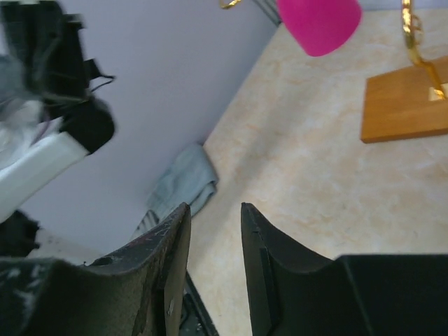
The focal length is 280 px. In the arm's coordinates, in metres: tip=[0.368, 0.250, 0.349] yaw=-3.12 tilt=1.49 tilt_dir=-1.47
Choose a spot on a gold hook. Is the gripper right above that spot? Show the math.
Gold hook: at (411, 21)
Going straight down, the gripper lands at: (395, 289)
Gap right in the picture ≈ 0.136 m
Gap up in the picture ≈ 0.220 m
Picture right, in the arm's axes = (cos(yaw), sin(yaw)) = (cos(-3.12), sin(-3.12)) = (-1.000, -0.022)
Picture up, in the arm's axes = (-sin(yaw), cos(yaw)) = (0.022, -1.000)
Move = gap right × picture right + gap up × picture up = 0.136 × (-1.000, -0.022) + 0.220 × (0.022, -1.000) = (-0.131, -0.223) m
Goal = tip + move = (0.368, 0.250) + (-0.131, -0.223) = (0.237, 0.027) m
Length of the move = √((-0.131)² + (-0.223)²) = 0.259 m
Lined up (within 0.02 m)? 0.259 ≥ 0.02, so no
